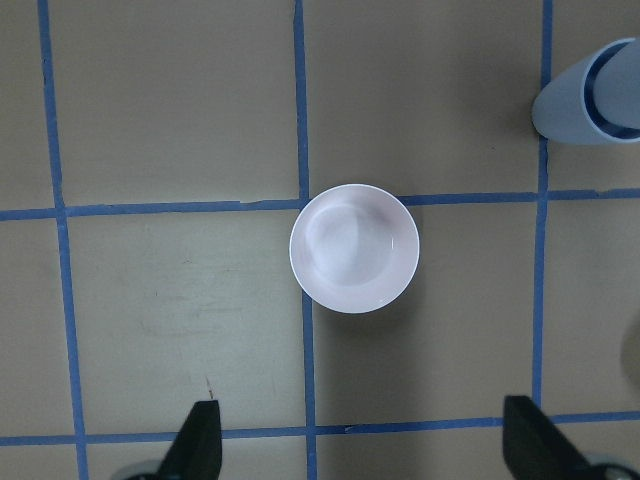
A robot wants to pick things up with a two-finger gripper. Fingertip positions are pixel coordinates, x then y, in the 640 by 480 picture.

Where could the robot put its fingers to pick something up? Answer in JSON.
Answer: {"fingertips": [[377, 230], [413, 206]]}

